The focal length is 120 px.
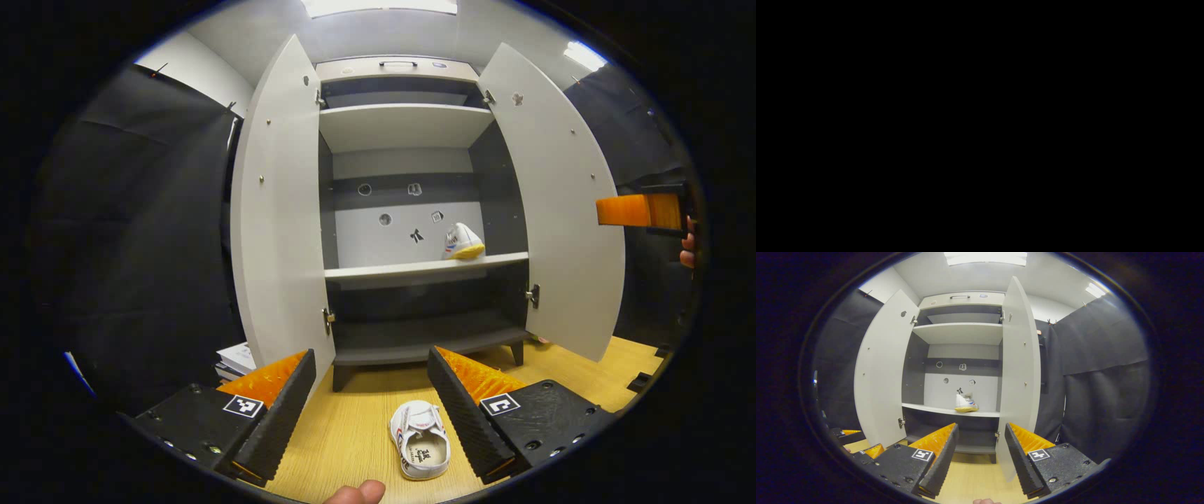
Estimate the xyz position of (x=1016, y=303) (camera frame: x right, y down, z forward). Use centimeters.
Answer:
(11.2, -26.1, 26.1)

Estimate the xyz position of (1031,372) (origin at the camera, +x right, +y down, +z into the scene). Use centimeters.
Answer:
(9.7, -1.2, 19.6)

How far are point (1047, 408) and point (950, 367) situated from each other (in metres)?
0.961

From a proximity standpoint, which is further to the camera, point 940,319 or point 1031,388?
point 940,319

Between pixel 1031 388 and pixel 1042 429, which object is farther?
pixel 1042 429

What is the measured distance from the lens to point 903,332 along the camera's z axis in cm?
40.8

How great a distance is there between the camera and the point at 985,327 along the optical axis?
1.706 feet

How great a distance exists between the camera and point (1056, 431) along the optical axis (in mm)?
887

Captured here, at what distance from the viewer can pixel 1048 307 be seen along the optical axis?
1.074m

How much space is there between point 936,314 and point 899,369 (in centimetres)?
44.8

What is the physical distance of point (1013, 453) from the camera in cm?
9.0

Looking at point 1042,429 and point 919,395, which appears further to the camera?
point 1042,429

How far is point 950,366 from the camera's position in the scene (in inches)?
28.57

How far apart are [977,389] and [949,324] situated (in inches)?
18.18

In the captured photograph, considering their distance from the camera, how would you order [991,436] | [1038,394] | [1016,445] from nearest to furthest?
[1016,445] < [1038,394] < [991,436]

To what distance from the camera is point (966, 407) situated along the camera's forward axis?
41.2cm

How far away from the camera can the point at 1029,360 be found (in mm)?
208

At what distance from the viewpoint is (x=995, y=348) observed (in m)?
0.734

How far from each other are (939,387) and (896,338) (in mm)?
451

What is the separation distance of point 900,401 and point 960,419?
0.384 m

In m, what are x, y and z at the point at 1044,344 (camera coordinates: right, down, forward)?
(0.675, -0.412, 1.002)

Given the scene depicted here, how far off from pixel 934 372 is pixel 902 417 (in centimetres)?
40.5

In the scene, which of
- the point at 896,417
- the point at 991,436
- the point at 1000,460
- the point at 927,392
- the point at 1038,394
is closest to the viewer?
the point at 1038,394
